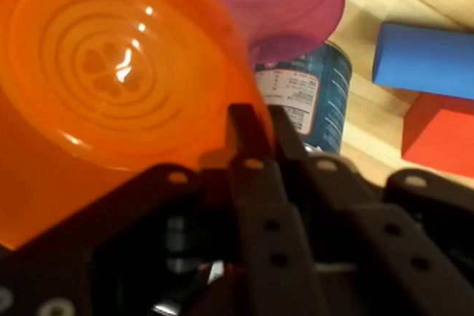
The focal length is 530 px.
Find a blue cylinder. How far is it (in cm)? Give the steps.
Position in the image: (439, 62)
Endpoints: (448, 95), (456, 32)
Size in the image = sqrt((456 - 448)^2 + (95 - 32)^2) = 64 px
True size ≈ 3.7 cm
Distance = focal length * true size / size in the image = 530 * 3.7 / 64 = 30.6 cm
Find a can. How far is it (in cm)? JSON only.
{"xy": [304, 84], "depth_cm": 34.0}
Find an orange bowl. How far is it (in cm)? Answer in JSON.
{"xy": [66, 71], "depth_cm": 19.9}
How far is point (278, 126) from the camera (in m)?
0.150
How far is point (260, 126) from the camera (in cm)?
15.0
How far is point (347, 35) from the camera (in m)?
0.351
